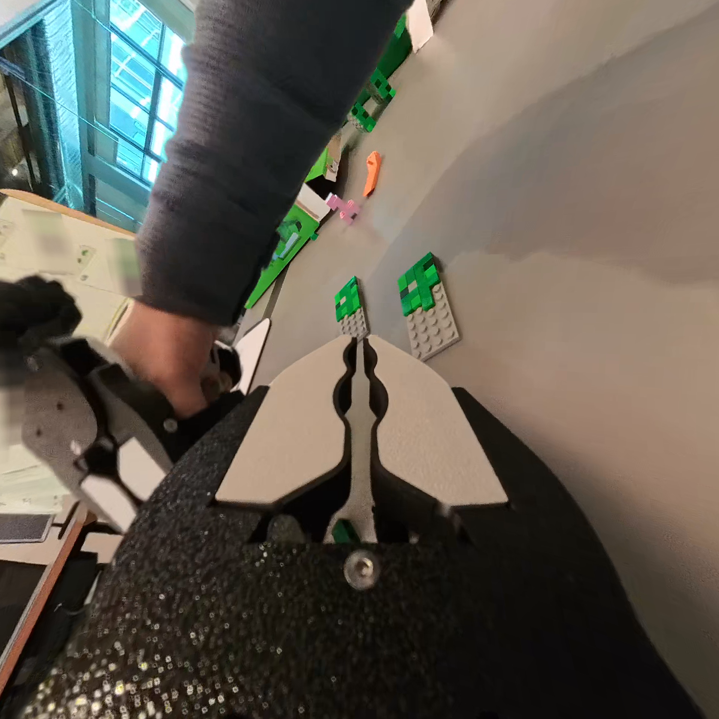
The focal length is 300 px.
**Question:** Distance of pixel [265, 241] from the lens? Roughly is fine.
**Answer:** Approximately 19 centimetres

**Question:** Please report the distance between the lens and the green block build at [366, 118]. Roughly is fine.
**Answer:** Approximately 47 centimetres

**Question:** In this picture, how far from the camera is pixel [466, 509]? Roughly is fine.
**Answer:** Approximately 6 centimetres

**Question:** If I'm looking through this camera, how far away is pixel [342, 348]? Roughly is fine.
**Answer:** Approximately 12 centimetres

